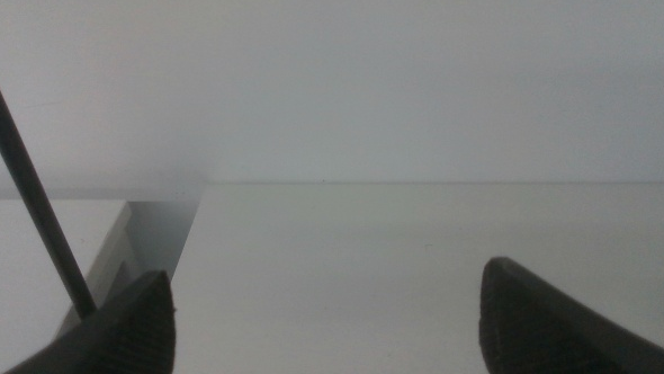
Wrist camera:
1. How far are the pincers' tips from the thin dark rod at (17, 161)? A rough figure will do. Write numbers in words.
twenty-nine centimetres
